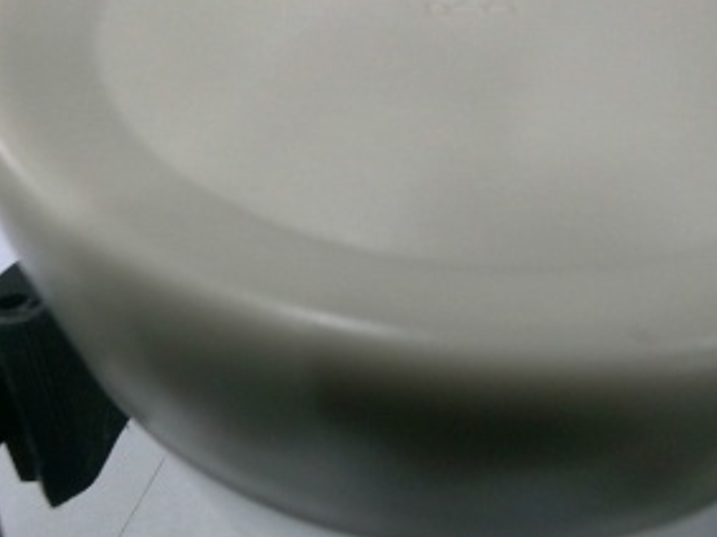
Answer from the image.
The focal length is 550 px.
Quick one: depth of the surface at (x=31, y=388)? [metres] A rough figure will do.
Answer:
Roughly 0.08 metres
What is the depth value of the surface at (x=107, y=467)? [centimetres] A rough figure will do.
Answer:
Roughly 19 centimetres
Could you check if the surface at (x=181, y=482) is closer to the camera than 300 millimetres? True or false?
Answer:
True
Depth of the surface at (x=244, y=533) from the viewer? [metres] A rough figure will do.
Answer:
Roughly 0.18 metres
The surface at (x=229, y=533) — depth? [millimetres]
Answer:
Roughly 182 millimetres
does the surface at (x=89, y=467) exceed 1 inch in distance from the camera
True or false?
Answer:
True
